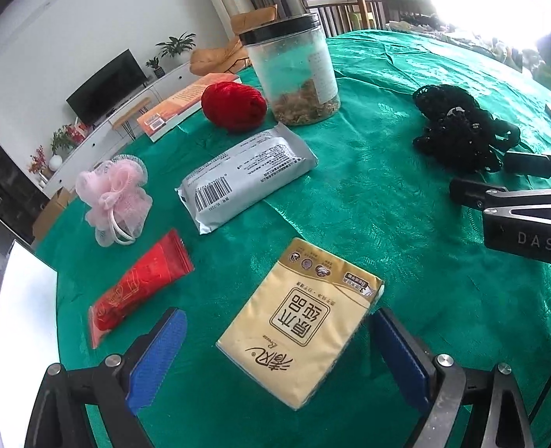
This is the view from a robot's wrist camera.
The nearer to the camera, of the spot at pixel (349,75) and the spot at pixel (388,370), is the spot at pixel (388,370).
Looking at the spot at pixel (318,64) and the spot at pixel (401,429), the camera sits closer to the spot at pixel (401,429).
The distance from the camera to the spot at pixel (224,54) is 156 centimetres.
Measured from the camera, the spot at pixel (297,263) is 12 centimetres away.
